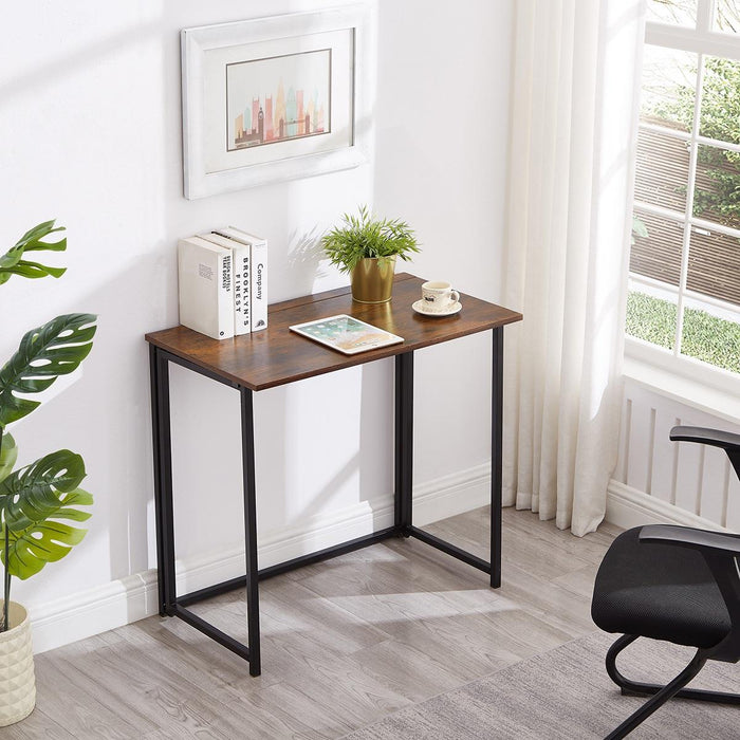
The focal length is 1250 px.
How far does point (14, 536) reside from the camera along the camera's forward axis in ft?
9.77

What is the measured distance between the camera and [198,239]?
3336 mm

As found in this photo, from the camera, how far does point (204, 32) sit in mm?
3184

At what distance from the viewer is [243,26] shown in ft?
10.6

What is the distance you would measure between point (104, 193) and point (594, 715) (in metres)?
1.82

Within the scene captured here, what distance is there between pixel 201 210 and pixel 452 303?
0.75 m

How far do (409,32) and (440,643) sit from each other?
1759mm

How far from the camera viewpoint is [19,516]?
2889 millimetres

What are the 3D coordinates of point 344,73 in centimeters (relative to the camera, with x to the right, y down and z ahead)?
(-7, -83, 352)

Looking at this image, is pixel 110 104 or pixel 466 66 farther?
pixel 466 66

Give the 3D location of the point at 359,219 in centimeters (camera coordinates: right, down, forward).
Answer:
(-3, -45, 373)

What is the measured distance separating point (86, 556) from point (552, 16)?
2.09m

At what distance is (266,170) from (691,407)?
149 centimetres

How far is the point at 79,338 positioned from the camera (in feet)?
9.52

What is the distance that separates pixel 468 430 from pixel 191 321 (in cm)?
124

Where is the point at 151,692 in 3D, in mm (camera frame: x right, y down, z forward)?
(-569, 841, 3254)

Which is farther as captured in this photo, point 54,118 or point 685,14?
point 685,14

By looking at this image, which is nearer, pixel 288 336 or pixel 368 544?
pixel 288 336

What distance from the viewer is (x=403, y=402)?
3.96m

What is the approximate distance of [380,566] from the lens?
3918 mm

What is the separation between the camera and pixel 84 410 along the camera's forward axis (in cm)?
332
